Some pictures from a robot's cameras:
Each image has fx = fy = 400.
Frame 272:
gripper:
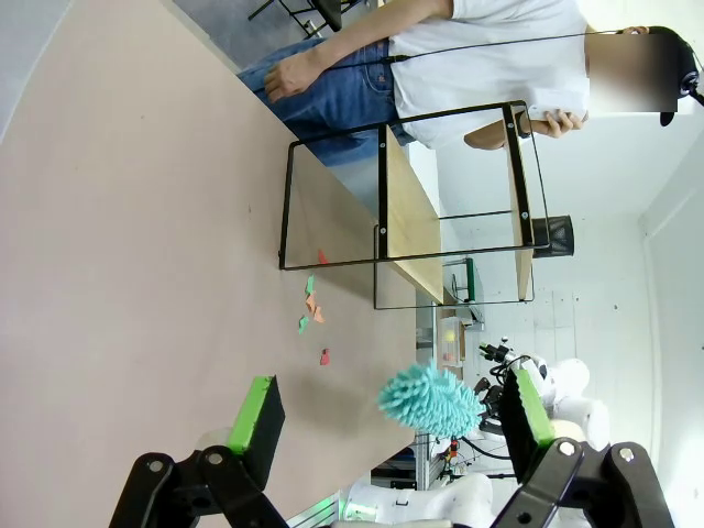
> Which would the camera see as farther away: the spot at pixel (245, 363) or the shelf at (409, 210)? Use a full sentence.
When the spot at pixel (245, 363) and the shelf at (409, 210) are compared by camera distance, the farther is the shelf at (409, 210).
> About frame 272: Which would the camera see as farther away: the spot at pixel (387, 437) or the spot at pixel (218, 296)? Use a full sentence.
When the spot at pixel (387, 437) and the spot at pixel (218, 296) are compared by camera distance, the farther is the spot at pixel (387, 437).
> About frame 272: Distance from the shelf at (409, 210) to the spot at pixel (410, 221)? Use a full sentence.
The distance separating the spot at pixel (410, 221) and the shelf at (409, 210) is roughly 1.8 cm.
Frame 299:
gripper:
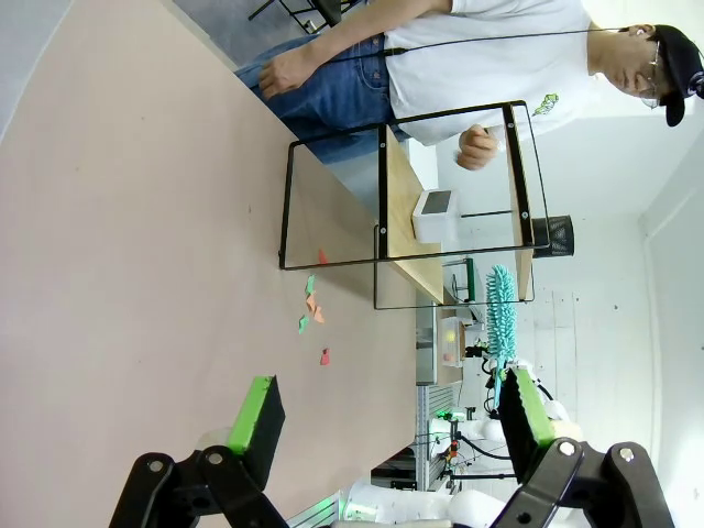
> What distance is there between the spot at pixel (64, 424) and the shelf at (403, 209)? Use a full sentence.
The spot at pixel (64, 424) and the shelf at (403, 209) sit about 49.1 cm from each other.
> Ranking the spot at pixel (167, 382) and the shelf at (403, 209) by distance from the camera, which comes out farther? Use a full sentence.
Of the spot at pixel (167, 382) and the shelf at (403, 209), the one sitting further away is the shelf at (403, 209).
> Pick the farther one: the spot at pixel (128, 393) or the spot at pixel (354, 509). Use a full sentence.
Between the spot at pixel (354, 509) and the spot at pixel (128, 393), the one that lies farther from the camera is the spot at pixel (354, 509).
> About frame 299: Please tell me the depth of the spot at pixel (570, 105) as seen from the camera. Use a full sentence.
The picture puts the spot at pixel (570, 105) at a depth of 75.2 cm.
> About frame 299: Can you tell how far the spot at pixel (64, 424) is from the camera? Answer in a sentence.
The distance from the camera to the spot at pixel (64, 424) comes out to 23.3 cm.
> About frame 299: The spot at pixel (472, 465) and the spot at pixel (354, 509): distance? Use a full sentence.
distance from the spot at pixel (472, 465) to the spot at pixel (354, 509) is roughly 213.3 cm
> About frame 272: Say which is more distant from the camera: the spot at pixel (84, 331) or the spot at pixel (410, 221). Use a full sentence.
Seen from the camera, of the spot at pixel (84, 331) and the spot at pixel (410, 221) the further one is the spot at pixel (410, 221).
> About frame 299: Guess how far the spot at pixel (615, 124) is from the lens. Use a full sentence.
From the lens, the spot at pixel (615, 124) is about 200.5 cm away.
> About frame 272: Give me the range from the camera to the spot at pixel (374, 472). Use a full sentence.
The estimated depth of the spot at pixel (374, 472) from the camera is 209.2 cm.
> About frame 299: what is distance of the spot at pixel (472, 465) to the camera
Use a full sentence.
The estimated depth of the spot at pixel (472, 465) from the camera is 268.1 cm.
